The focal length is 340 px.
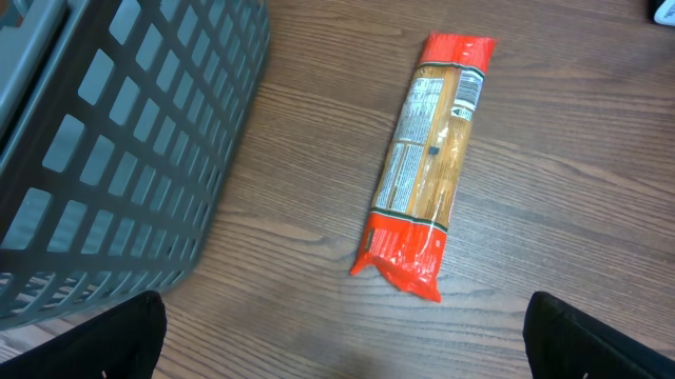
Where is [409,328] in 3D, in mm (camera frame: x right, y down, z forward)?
(70, 137, 338)

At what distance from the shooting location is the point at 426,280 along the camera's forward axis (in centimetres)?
32.0

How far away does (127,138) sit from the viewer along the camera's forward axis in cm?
19.4

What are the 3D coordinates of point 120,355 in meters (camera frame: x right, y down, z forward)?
(-0.051, 0.039, 0.079)

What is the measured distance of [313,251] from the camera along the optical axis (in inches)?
14.39

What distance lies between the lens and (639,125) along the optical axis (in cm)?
38.3

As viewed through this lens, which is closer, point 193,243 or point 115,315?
point 115,315

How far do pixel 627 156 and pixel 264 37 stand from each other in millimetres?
423

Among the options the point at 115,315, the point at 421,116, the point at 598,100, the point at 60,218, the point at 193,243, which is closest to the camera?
the point at 115,315

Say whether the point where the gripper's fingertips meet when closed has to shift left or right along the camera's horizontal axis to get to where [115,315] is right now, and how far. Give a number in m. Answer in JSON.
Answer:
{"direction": "left", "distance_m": 0.050}

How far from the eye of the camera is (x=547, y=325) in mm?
80

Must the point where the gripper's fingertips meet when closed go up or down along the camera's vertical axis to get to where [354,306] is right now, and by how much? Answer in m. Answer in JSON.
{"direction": "down", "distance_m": 0.085}

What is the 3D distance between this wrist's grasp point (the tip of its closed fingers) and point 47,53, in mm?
146

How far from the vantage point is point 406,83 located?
415 mm

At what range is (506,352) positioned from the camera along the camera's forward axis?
1.073ft

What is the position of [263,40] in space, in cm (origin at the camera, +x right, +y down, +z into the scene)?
(-8.5, -16.7, 38.0)

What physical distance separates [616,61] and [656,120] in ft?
0.27

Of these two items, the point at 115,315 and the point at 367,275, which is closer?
the point at 115,315

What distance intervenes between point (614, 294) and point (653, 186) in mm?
127

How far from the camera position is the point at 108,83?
166 mm

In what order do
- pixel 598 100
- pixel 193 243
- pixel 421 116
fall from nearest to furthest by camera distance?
1. pixel 193 243
2. pixel 421 116
3. pixel 598 100

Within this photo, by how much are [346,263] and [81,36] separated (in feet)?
0.93

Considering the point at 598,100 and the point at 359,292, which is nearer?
the point at 359,292

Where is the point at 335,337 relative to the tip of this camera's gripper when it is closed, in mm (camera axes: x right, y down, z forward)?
(-2, 113, 245)

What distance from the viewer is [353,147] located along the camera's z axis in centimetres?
39.5

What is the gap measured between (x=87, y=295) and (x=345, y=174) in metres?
0.26

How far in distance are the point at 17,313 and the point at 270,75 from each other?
0.35 m
